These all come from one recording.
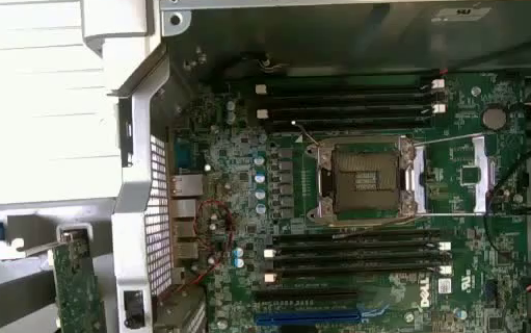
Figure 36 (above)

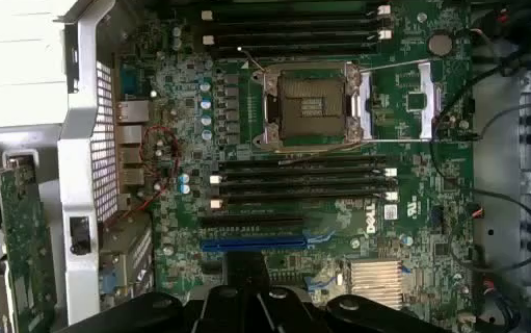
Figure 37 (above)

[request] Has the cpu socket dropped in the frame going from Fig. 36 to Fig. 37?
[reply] No.
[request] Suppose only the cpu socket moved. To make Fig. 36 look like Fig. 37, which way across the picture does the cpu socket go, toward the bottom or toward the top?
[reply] Toward the top.
